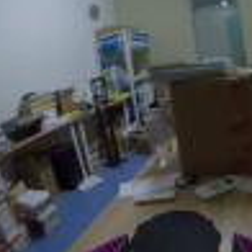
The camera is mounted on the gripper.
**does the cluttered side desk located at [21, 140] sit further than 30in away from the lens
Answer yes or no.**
Yes

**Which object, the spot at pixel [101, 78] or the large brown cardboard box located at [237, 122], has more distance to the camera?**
spot at pixel [101, 78]

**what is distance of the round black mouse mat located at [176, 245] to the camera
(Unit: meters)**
0.424

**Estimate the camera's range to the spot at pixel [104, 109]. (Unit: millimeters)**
2996

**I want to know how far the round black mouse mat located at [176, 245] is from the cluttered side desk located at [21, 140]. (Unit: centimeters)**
198.0

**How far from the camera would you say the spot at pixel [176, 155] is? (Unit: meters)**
0.922

